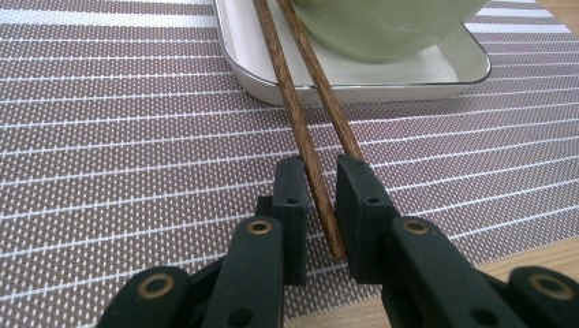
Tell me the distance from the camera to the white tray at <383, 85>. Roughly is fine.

14 cm

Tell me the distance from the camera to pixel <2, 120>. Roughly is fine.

11 cm

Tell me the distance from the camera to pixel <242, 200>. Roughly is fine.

12 cm

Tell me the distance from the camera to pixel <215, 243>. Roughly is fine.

10 cm

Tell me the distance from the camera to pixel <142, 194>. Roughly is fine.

11 cm

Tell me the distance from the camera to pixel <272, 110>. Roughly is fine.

14 cm

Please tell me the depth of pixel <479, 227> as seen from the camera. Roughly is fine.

13 cm

